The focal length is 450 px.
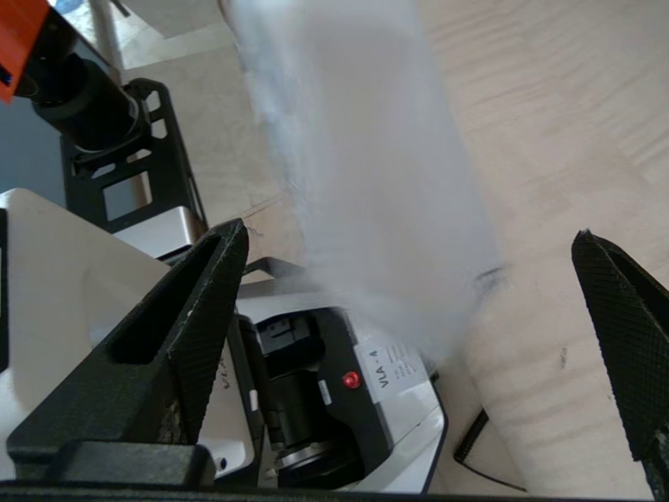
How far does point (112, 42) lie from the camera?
1735 mm

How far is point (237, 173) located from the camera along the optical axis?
1349 mm

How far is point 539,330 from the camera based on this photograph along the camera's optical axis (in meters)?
0.22

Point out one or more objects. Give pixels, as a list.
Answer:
- printed bag (373, 175)

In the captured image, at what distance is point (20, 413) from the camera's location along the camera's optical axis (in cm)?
21.6

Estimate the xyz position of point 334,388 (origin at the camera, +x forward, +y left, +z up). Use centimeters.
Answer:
(76.5, -0.1, -23.3)

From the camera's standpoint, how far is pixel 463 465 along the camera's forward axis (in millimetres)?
884

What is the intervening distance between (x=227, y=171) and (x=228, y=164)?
21mm

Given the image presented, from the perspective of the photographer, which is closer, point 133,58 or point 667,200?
point 667,200

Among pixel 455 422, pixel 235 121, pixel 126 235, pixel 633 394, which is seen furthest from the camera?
pixel 235 121

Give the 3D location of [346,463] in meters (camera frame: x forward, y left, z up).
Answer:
(0.784, -0.022, -0.371)

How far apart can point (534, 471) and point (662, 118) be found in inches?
8.11

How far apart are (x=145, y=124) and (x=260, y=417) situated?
15.08 inches

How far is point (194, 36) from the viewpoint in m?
1.64

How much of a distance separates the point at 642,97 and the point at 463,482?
842 mm

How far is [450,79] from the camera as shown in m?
0.29

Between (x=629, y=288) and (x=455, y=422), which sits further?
(x=455, y=422)

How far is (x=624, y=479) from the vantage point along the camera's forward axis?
18.7cm
